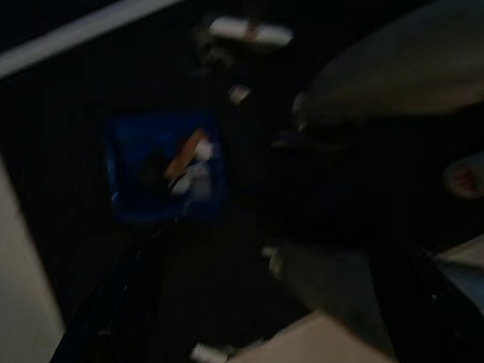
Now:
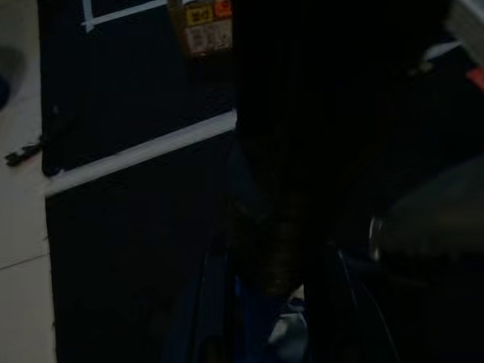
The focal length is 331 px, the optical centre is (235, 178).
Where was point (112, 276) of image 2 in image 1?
[66, 164]
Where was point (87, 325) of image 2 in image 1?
[51, 208]
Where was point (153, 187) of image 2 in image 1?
[92, 73]
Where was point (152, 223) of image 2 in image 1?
[96, 111]
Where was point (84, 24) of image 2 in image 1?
out of view
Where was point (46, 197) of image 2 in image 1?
out of view
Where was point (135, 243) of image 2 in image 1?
[82, 131]
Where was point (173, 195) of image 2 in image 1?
[114, 81]
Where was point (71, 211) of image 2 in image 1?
[7, 103]
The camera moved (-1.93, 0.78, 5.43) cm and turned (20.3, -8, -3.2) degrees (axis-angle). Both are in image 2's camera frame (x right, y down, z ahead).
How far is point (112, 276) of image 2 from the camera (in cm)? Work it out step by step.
Match in image 1: (66, 164)
Lens distortion: small
Without the rotation = (66, 164) rotated by (-20.3, 8, 3.2) degrees = (113, 274)
Shift in y = 274 - 276 = -2 px, too small to triangulate
Estimated depth ≈ 77.1 cm
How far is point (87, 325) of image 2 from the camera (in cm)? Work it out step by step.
Match in image 1: (51, 208)
Lens distortion: small
Without the rotation = (51, 208) rotated by (-20.3, 8, 3.2) degrees = (89, 319)
Shift in y = 319 - 325 = -6 px, too small to triangulate
Estimated depth ≈ 73.1 cm
